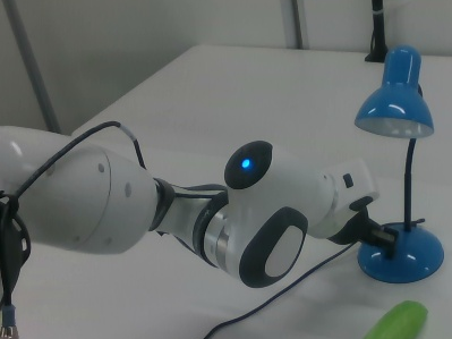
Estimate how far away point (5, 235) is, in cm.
56.3
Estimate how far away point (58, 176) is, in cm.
62.3
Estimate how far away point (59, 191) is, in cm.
62.3
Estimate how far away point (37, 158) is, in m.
0.615
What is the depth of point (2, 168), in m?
0.597
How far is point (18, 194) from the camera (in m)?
0.602
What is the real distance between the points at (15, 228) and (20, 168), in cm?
5.5
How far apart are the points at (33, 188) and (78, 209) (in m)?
0.046
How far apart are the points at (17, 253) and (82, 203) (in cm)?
8.4
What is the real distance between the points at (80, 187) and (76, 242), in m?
0.058
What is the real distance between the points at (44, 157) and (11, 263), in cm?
10.7
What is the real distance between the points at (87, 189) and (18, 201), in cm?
6.3
